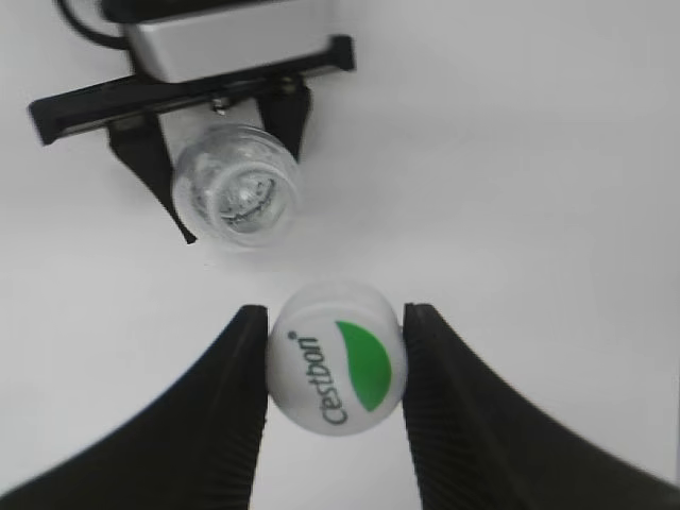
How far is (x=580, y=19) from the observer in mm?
394

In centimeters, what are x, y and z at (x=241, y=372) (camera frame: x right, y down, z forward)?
(-1.8, 2.4, 9.1)

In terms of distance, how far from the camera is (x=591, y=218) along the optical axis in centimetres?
42.9

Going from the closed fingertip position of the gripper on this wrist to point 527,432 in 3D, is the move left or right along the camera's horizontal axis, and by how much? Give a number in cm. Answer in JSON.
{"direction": "right", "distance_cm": 2.6}

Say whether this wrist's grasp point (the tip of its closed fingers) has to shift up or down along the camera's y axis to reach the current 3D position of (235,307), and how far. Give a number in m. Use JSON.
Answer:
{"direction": "down", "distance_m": 0.025}

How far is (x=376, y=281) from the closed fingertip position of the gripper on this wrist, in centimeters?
26.8

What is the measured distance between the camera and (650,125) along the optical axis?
1.406ft

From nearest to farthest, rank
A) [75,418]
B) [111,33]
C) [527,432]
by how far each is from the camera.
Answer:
1. [527,432]
2. [111,33]
3. [75,418]

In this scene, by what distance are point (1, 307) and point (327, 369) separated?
0.30 meters

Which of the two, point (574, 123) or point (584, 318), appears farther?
point (584, 318)

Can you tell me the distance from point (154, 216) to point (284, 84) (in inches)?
5.11

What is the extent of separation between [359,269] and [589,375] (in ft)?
0.77

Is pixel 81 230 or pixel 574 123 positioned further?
pixel 574 123

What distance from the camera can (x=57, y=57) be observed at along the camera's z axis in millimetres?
305

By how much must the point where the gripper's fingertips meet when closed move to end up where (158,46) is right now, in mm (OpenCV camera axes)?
(-61, -90, 57)

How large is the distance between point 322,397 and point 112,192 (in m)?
0.27

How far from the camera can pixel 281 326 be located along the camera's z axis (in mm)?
108

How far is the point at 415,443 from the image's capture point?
0.351 ft

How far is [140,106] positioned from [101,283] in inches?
5.25

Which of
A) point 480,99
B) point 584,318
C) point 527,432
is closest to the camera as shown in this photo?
point 527,432

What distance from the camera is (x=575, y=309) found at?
440mm

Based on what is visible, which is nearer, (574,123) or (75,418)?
(75,418)

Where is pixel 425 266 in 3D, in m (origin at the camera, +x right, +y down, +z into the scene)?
(0.063, 0.023, 0.396)

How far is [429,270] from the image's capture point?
398 millimetres

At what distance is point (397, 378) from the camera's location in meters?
0.11

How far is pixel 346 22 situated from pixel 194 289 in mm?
206

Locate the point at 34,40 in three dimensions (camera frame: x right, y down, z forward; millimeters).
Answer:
(-176, -111, 300)
